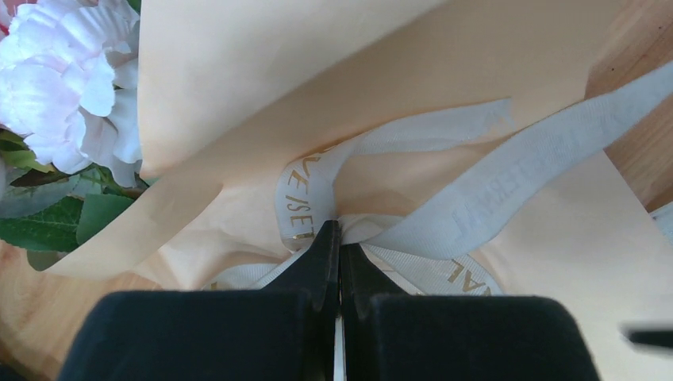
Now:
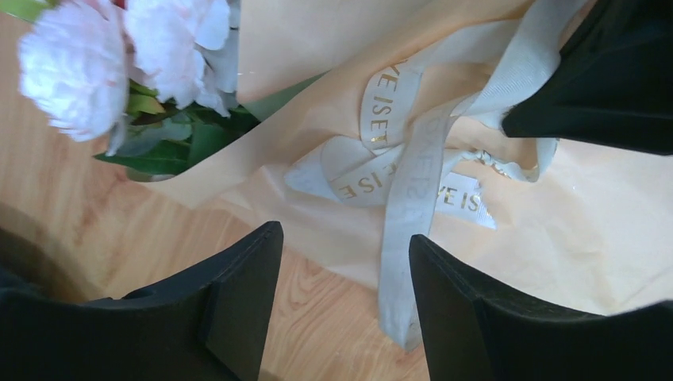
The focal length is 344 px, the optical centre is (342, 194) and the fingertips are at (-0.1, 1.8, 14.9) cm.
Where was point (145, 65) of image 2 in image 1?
[13, 124]
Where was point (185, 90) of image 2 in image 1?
[69, 155]
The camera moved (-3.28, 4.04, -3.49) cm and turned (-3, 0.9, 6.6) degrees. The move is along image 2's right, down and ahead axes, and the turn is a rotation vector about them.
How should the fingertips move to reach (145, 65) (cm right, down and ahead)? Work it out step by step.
In image 1: (13, 124)
Lens distortion: small
Corrected for the turn = (13, 124) rotated by (3, -0.9, -6.6) degrees = (-8, 144)
Disparity in x = -8 − 145 = -153 px
Pixels from centre = -8 − 342 = -350 px
Depth = (focal length × move right − pixels from centre × move ahead) ÷ disparity = (344 × (-3.28) − (-350) × (-3.49)) ÷ (-153) = (-1128.32 − 1221.5) ÷ (-153) = -2349.82 ÷ (-153) = 15.4 cm
Right of the camera = (x − centre x) × depth ÷ focal length = (145 − 342) × 15.4 ÷ 344 = -8.8 cm
Down from the camera = (y − centre y) × depth ÷ focal length = (65 − 194) × 15.4 ÷ 344 = -5.8 cm
From the fingertips = (right, down, depth) − fingertips = (-8.8, -5.8, 15.4) − (-0.1, 1.8, 14.9) = (-8.7, -7.6, 0.5) cm
Is that point where the fingertips would close? no
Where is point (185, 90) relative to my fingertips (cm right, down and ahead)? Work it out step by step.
In image 1: (69, 155)
Lens distortion: small
Corrected for the turn = (69, 155) rotated by (3, -0.9, -6.6) degrees = (55, 169)
Disparity in x = 55 − 185 = -130 px
Pixels from centre = 55 − 342 = -287 px
Depth = (focal length × move right − pixels from centre × move ahead) ÷ disparity = (344 × (-3.28) − (-287) × (-3.49)) ÷ (-130) = (-1128.32 − 1001.63) ÷ (-130) = -2129.95 ÷ (-130) = 16.4 cm
Right of the camera = (x − centre x) × depth ÷ focal length = (185 − 342) × 16.4 ÷ 344 = -7.5 cm
Down from the camera = (y − centre y) × depth ÷ focal length = (90 − 194) × 16.4 ÷ 344 = -5.0 cm
From the fingertips = (right, down, depth) − fingertips = (-7.5, -5.0, 16.4) − (-0.1, 1.8, 14.9) = (-7.4, -6.8, 1.5) cm
Is that point where the fingertips would close? no
